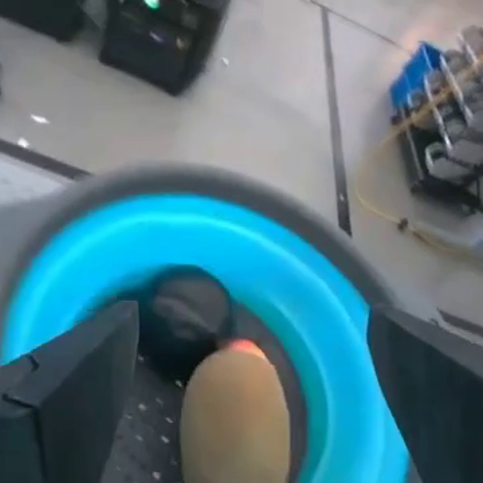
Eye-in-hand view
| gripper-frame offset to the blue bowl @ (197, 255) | Left 2.4 cm; down 3.8 cm; forward 13.5 cm. |
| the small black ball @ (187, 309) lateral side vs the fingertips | Left. |
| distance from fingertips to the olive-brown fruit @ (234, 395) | 10.4 cm. |
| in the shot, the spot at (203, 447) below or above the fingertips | Below. |
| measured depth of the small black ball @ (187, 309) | 23.1 cm. |
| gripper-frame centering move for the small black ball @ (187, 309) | Left 2.9 cm; down 5.8 cm. |
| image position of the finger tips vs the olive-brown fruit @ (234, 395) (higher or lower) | Higher. |
